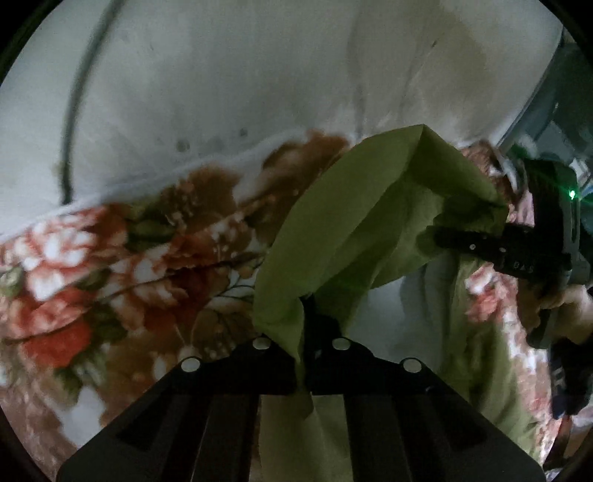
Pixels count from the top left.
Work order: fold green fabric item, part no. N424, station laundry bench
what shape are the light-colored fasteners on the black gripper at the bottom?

Small and round

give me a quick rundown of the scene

A black gripper at the bottom of the frame is holding a piece of green fabric over a floral-print cloth. On the right, a hand is on another black device with a green light, which is at the fabric too. A pale surface fills the top of the view.

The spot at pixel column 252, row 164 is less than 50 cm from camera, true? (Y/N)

Y

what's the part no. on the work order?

N424

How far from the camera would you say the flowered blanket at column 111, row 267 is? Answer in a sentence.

I'd say 15.3 cm.

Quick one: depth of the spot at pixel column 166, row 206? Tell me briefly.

Looks like 19.4 cm.

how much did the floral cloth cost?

Can't tell the price from a photo.

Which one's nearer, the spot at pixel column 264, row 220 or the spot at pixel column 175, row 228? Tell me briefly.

the spot at pixel column 175, row 228

